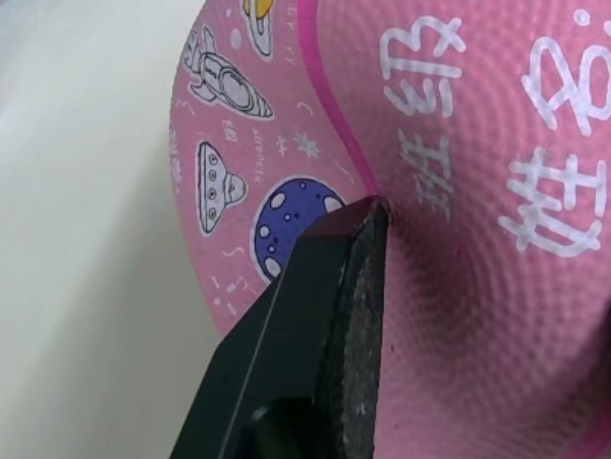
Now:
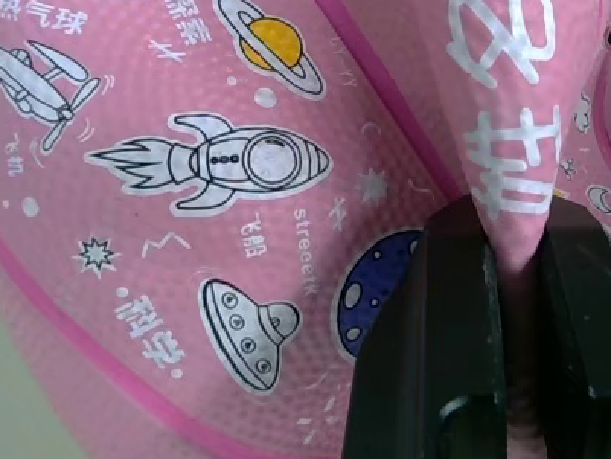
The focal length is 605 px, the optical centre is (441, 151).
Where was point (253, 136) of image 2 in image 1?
moved
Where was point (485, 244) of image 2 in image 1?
on the gripper
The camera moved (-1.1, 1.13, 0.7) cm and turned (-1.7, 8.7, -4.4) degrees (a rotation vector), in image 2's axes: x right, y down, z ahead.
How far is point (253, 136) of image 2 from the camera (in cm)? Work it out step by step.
Match in image 1: it moved, so can't triangulate
Depth by eye ≈ 9.0 cm
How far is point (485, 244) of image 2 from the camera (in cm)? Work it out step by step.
Match in image 1: it moves with the camera, so can't triangulate
Depth by eye ≈ 6.9 cm
